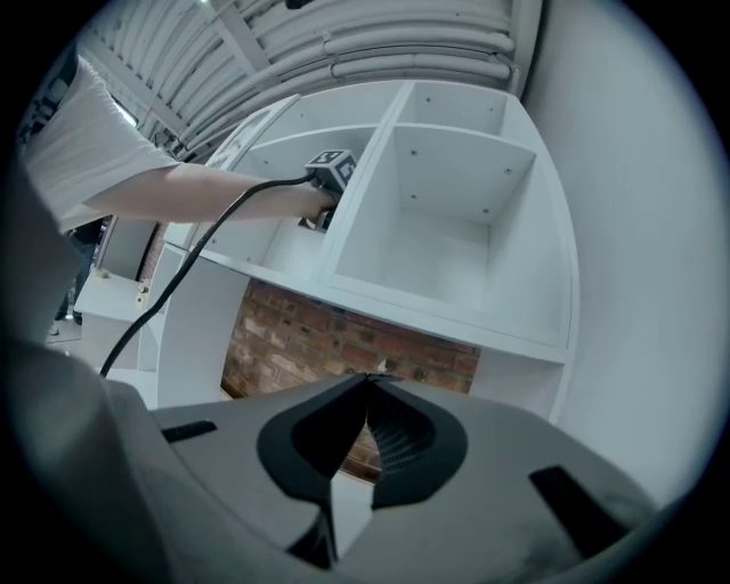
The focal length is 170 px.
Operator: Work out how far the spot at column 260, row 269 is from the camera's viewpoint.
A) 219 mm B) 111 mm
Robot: A
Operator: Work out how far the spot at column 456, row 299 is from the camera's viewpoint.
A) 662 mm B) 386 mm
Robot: B
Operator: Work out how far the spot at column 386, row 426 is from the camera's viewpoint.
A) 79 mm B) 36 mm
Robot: A
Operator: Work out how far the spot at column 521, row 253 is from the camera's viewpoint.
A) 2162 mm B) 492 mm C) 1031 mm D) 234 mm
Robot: D
